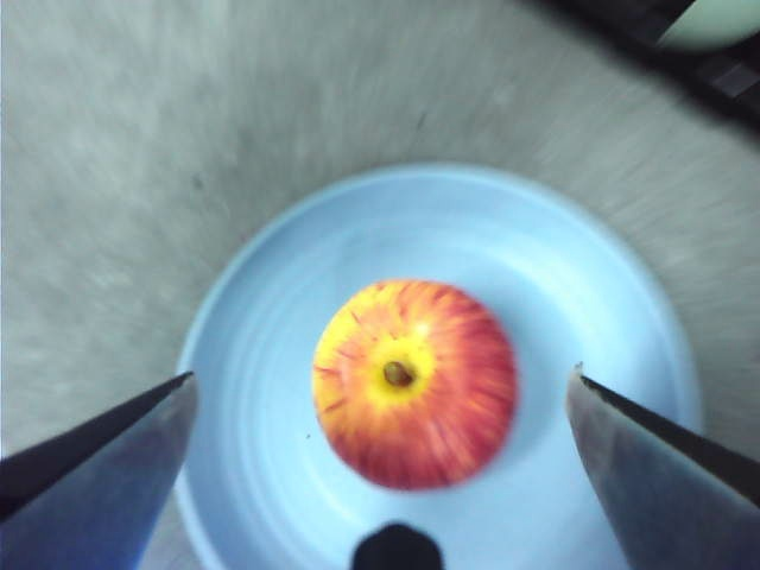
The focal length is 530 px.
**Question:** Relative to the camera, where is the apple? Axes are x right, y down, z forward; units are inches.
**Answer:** (0.3, 1.3, 6.7)

